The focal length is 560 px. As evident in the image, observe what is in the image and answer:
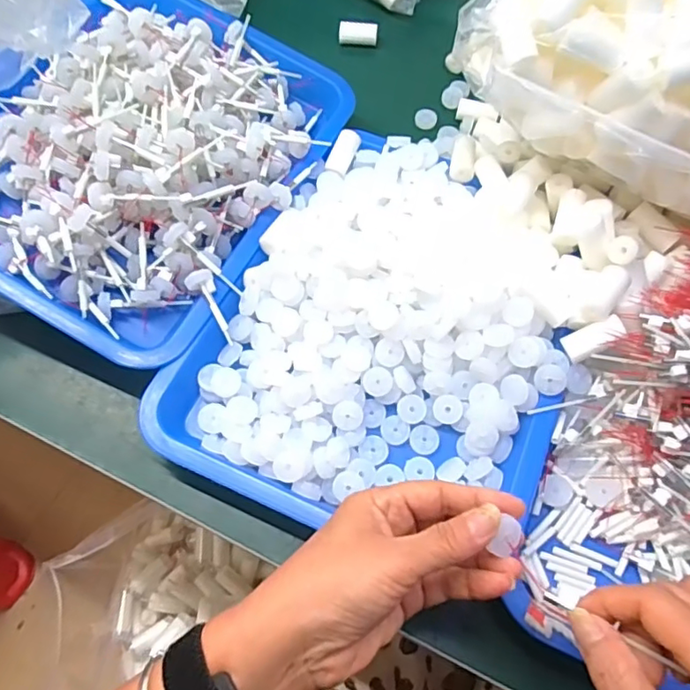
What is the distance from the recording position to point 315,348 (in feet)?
1.329

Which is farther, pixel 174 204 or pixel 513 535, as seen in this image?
pixel 174 204

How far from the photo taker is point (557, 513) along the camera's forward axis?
0.378m

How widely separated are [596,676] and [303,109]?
1.571 feet

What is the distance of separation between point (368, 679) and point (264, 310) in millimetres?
344

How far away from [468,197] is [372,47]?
271mm

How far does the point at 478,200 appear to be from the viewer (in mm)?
455

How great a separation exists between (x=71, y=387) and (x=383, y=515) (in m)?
0.269

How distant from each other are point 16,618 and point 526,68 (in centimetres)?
116.6

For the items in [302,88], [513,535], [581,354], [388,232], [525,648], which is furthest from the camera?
[302,88]

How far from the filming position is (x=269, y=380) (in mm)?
392

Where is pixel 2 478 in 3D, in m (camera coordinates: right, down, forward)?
(-0.700, 0.273, 1.149)

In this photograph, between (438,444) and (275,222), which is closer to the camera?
(438,444)

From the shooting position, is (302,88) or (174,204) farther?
(302,88)

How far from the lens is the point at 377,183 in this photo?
468 mm

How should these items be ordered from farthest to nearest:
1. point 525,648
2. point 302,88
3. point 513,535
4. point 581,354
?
1. point 302,88
2. point 581,354
3. point 525,648
4. point 513,535

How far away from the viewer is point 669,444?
1.186ft

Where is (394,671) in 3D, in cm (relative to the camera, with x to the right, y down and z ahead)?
(4.6, 29.9, 51.6)

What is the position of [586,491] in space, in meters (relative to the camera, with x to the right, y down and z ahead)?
(0.163, 0.098, 0.380)

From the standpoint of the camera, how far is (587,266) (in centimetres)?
41.6

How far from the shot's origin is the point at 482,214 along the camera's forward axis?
44.4cm

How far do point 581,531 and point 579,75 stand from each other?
0.987ft

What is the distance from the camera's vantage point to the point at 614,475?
383 mm
